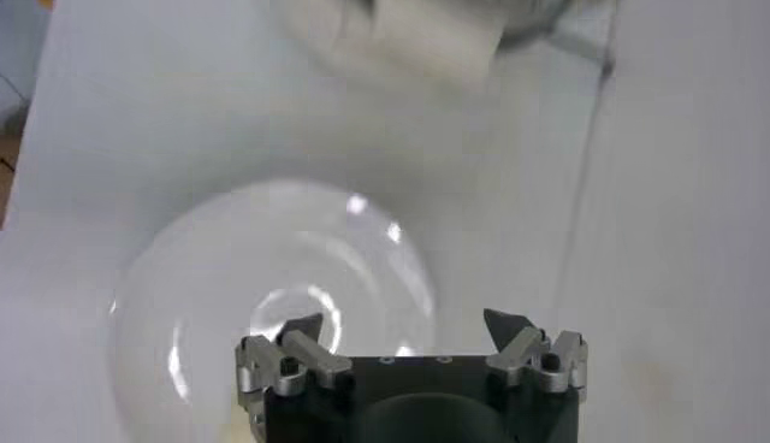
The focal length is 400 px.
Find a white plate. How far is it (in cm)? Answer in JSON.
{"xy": [286, 249], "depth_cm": 39.6}
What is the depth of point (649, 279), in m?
0.53
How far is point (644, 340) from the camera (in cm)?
49.5
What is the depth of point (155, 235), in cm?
35.9
